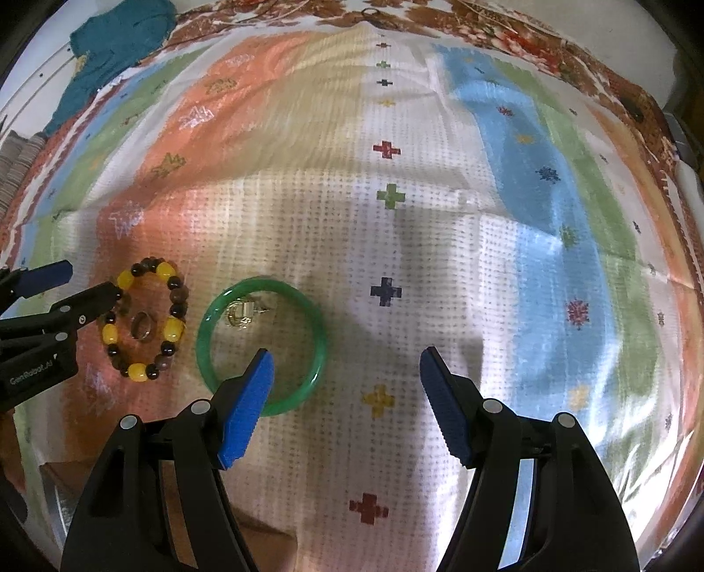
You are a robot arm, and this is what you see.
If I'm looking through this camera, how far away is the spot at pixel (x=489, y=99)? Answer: About 0.223 m from the camera.
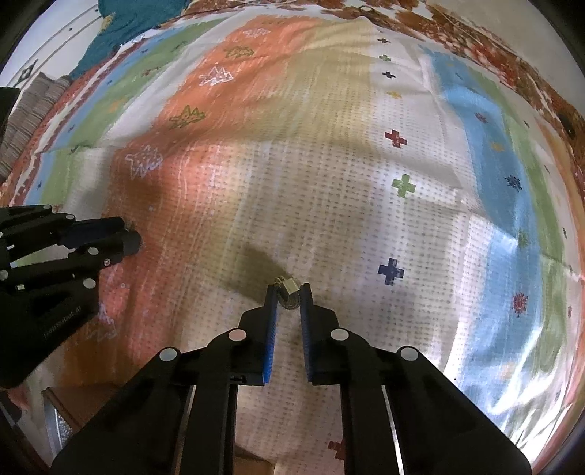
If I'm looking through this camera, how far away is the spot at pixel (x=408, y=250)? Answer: About 0.126 m from the camera.
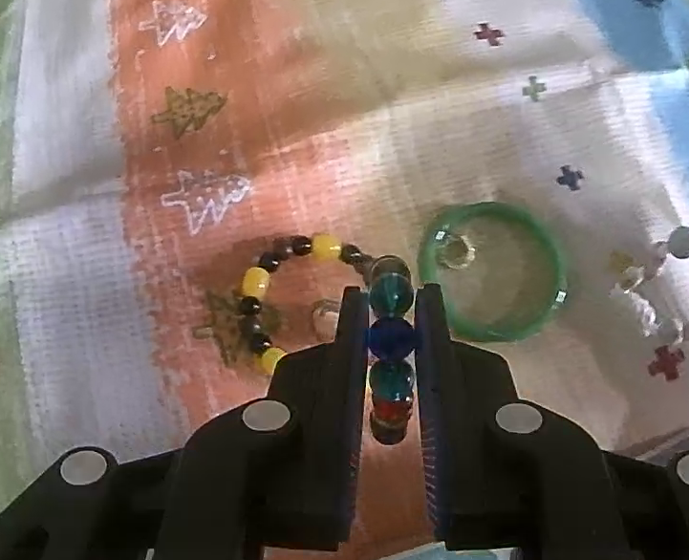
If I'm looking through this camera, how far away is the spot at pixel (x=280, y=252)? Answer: About 0.281 m from the camera.
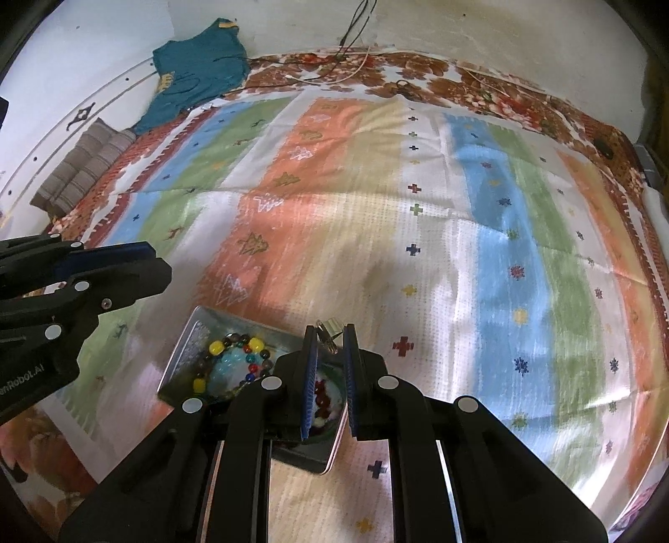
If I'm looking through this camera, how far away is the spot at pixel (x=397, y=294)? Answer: About 0.258 m from the camera.
